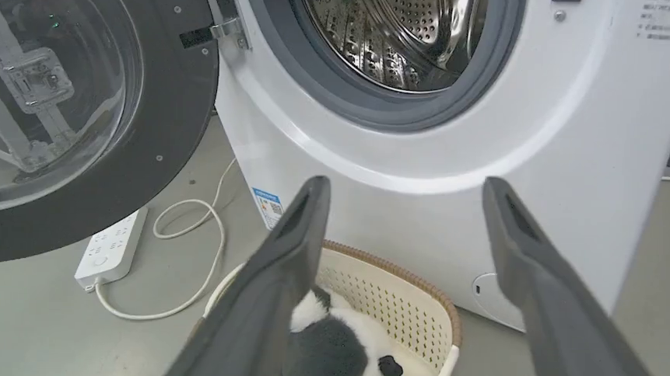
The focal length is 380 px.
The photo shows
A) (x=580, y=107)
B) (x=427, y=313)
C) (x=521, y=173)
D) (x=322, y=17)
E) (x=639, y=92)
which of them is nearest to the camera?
(x=639, y=92)

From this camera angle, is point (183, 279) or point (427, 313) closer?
point (427, 313)

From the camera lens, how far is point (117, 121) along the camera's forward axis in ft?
1.622

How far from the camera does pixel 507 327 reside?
56.4 cm

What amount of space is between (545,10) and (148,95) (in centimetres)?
45.4

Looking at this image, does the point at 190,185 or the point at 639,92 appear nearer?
the point at 639,92

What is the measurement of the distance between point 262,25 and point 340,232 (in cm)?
33.5

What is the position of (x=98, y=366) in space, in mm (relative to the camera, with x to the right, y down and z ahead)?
(-384, 292, 695)

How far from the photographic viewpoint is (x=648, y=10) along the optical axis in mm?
226

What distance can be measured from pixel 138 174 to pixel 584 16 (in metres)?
0.540

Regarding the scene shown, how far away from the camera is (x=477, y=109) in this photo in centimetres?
38.0

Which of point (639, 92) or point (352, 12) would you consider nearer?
point (639, 92)

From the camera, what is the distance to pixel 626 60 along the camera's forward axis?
252 mm

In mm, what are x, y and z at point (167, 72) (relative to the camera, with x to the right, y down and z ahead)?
(-205, -144, 501)

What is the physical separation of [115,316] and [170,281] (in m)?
0.104

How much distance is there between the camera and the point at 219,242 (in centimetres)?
87.7

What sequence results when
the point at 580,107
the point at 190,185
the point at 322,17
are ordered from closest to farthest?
the point at 580,107 < the point at 322,17 < the point at 190,185

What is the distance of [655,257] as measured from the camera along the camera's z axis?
0.592m

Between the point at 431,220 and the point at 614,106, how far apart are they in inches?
10.30

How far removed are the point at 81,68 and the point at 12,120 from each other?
8.8cm

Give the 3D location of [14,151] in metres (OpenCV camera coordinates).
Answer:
(-0.347, -0.041, 0.460)

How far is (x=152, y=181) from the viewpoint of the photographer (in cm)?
55.9

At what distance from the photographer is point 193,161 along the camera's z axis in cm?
120.6
